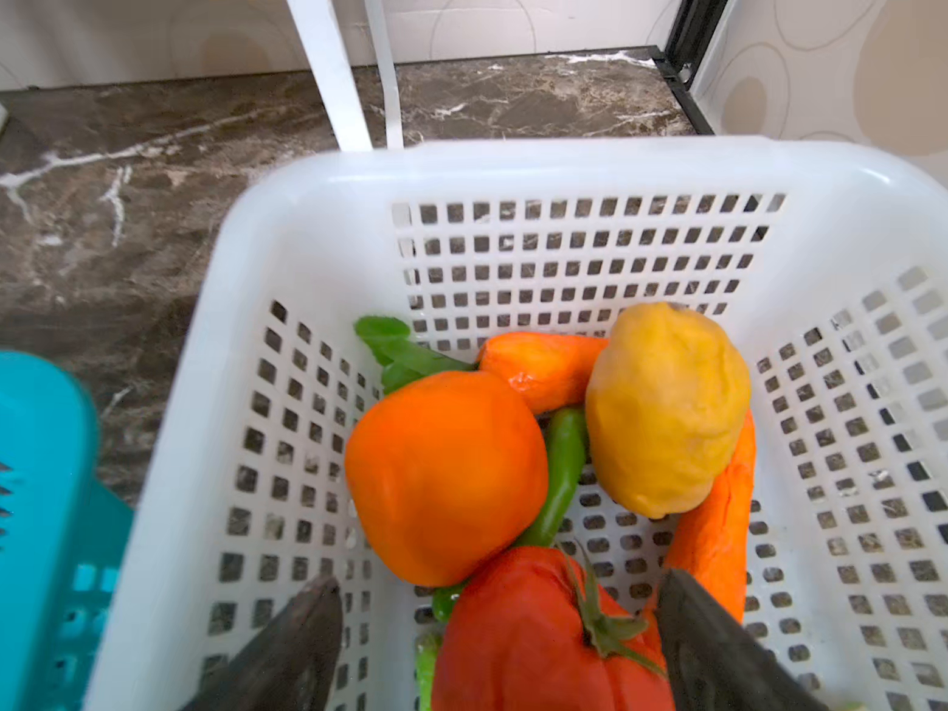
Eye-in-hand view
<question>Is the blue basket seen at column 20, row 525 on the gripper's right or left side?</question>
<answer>left</answer>
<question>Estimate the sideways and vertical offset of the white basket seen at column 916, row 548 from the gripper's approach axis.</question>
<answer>right: 15.8 cm, down: 4.0 cm</answer>
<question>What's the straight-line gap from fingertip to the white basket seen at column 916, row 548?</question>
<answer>approx. 16.9 cm</answer>
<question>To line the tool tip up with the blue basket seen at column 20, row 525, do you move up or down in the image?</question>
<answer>up</answer>
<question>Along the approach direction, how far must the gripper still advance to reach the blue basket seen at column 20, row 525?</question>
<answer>approx. 0.6 cm</answer>
